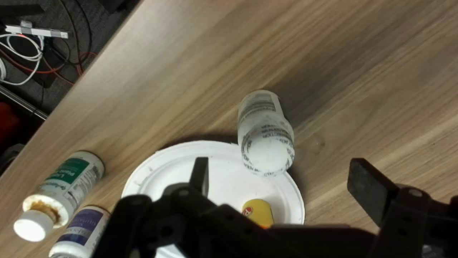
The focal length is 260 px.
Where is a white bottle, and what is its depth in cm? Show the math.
Position in the image: (266, 136)
Edge pixels: (237, 140), (291, 125)
Span in pixels = sqrt((291 - 237)^2 + (140 - 125)^2) = 56 px
True span: about 4.4 cm
Depth = focal length * true span / span in pixels = 260 * 4.4 / 56 = 20.4 cm
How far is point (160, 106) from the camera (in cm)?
27.1
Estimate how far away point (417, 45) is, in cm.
23.4
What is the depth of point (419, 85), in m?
0.251
